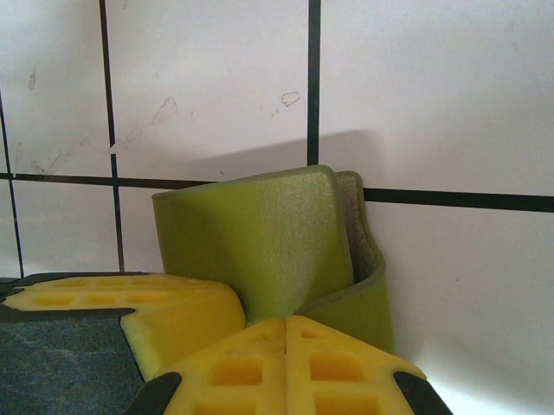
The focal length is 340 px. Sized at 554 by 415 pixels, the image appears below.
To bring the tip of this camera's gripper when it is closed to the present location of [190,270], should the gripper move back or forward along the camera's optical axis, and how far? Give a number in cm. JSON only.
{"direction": "forward", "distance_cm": 3.0}

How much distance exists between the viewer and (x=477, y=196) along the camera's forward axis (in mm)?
89

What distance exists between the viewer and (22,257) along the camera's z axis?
0.213 m

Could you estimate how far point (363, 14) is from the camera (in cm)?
9.6

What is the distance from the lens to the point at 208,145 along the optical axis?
5.10 inches

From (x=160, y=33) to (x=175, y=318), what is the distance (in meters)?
0.110

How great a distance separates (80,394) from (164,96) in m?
0.106

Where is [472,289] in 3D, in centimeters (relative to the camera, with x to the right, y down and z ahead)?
(5.4, 2.1, 9.3)

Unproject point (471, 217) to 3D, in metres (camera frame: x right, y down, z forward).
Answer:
(0.052, 0.002, 0.091)

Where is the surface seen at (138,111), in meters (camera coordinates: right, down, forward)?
(-0.059, -0.042, 0.145)

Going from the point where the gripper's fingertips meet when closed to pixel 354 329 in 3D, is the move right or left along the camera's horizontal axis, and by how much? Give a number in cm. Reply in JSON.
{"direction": "right", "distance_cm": 1.9}

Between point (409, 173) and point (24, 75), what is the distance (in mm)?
204

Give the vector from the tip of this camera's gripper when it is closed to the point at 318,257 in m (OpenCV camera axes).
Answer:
(0.010, -0.021, 0.005)

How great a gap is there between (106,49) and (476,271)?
0.167 metres

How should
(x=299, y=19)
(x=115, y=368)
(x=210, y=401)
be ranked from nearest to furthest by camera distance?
1. (x=210, y=401)
2. (x=115, y=368)
3. (x=299, y=19)

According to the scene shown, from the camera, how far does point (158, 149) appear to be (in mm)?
143

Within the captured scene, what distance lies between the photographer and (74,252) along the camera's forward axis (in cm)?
18.4

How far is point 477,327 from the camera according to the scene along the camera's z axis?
94 millimetres

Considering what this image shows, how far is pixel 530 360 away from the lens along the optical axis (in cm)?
8.9

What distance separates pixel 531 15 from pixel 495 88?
1.6 centimetres

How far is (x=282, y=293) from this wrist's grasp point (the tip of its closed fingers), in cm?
1.5

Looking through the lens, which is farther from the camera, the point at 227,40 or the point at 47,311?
the point at 227,40

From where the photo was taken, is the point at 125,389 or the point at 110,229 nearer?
the point at 125,389

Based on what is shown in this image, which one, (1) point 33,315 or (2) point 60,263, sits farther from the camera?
(2) point 60,263

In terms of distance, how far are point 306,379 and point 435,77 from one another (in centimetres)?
8.1

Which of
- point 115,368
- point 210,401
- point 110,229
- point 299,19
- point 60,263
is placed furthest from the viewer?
point 60,263

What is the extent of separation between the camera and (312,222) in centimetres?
9.7
